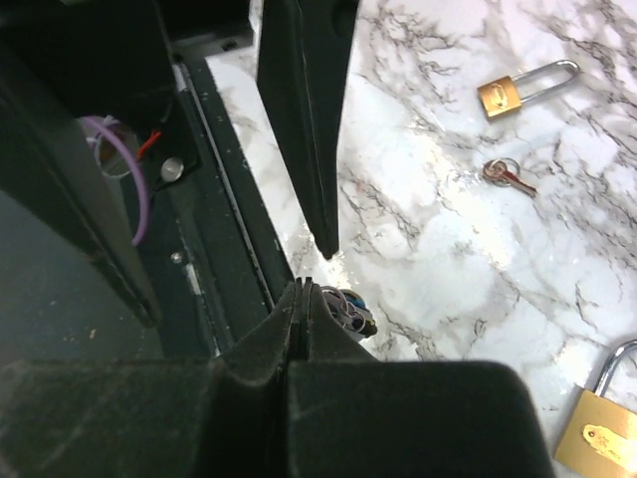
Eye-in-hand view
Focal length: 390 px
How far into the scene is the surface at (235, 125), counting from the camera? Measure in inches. The surface at (235, 125) sits about 16.8 inches away.
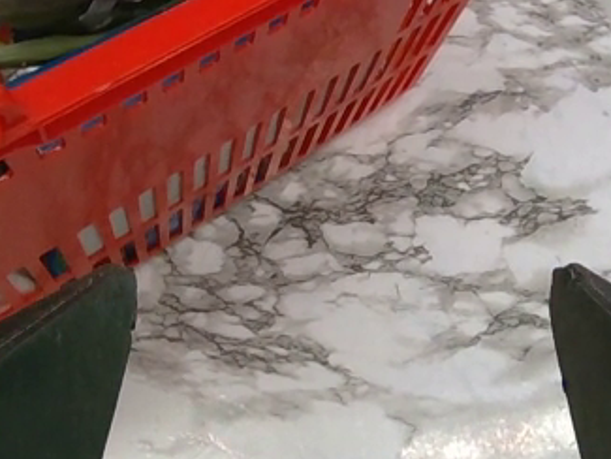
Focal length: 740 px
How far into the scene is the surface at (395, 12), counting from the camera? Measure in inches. The surface at (395, 12) sits about 13.6 inches away.
